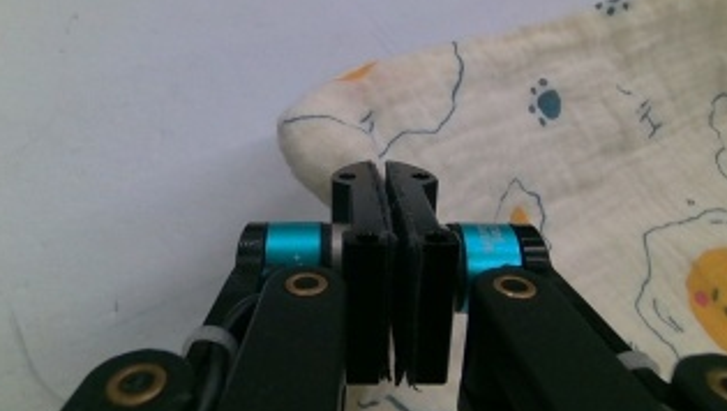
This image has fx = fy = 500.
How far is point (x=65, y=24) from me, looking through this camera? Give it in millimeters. 168 mm.
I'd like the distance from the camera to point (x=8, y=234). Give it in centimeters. 12.7 cm.
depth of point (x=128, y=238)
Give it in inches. 5.3 in.
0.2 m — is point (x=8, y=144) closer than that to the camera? Yes.
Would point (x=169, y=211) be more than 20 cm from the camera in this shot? No.
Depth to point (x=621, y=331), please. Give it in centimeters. 15.5 cm.
